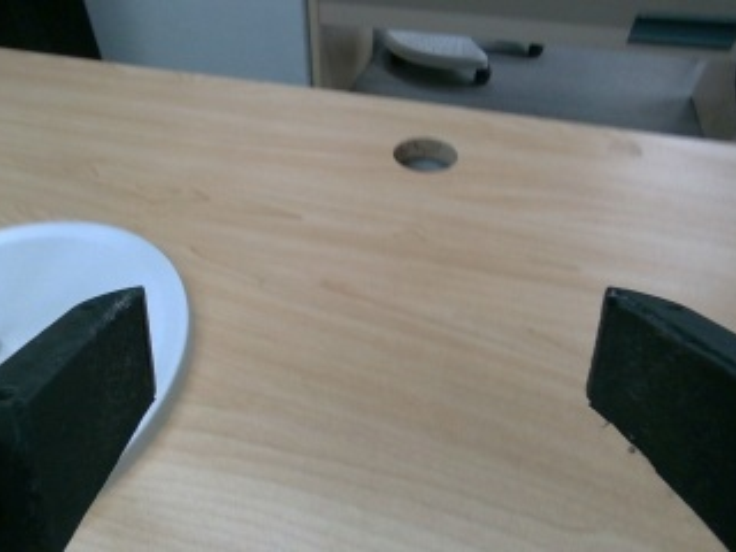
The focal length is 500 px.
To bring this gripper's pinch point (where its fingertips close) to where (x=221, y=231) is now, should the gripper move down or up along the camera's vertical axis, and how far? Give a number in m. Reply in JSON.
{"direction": "up", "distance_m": 0.036}

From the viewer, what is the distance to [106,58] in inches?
62.31

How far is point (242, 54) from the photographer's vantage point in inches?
57.39

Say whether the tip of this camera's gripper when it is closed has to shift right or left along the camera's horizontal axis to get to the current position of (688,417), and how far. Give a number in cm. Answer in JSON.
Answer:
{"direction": "right", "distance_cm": 4.8}

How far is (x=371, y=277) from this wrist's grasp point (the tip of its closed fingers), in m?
0.185

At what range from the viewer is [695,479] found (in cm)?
7.7

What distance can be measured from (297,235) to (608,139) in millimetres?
267

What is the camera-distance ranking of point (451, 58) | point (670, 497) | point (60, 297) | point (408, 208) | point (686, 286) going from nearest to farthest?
1. point (670, 497)
2. point (60, 297)
3. point (686, 286)
4. point (408, 208)
5. point (451, 58)

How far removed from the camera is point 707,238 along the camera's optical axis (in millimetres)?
328

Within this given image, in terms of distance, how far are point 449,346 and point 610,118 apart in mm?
1700

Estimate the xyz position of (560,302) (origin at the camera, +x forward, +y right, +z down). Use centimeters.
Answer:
(28.6, 10.6, 1.5)

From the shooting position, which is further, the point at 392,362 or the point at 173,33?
the point at 173,33

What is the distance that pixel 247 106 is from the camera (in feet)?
1.468

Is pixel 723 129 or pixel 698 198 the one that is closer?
pixel 698 198

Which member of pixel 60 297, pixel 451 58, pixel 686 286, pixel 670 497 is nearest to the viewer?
pixel 670 497

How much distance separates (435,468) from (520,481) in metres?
0.035

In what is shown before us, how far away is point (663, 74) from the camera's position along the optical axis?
1.913 metres

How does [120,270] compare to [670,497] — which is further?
[120,270]

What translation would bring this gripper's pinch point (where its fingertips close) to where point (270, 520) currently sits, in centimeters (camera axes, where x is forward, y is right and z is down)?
(8.6, -3.9, 9.2)

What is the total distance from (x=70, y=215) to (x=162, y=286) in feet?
0.402

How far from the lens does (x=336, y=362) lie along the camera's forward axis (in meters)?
0.254

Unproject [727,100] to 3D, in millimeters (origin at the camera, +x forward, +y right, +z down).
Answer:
(1513, 1028, -506)

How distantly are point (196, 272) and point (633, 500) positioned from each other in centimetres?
24.6

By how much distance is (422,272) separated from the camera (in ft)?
0.987

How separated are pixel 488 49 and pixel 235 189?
200.3 cm

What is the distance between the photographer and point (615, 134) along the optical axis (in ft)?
1.376

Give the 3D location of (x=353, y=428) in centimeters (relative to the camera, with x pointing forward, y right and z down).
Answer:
(22.8, -0.7, 7.0)
